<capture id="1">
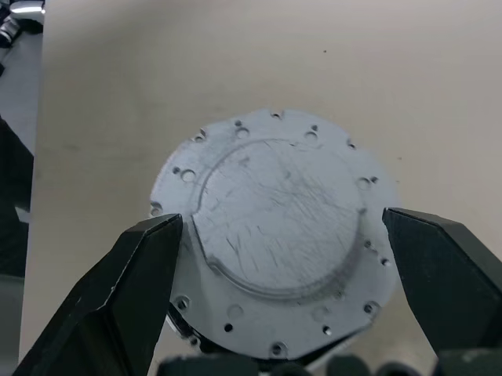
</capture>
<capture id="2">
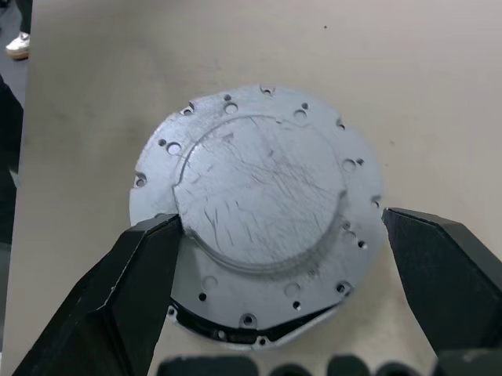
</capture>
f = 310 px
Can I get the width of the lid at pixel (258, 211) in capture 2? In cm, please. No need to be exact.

Roughly 7cm

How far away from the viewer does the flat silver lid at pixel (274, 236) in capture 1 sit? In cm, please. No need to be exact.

Roughly 10cm

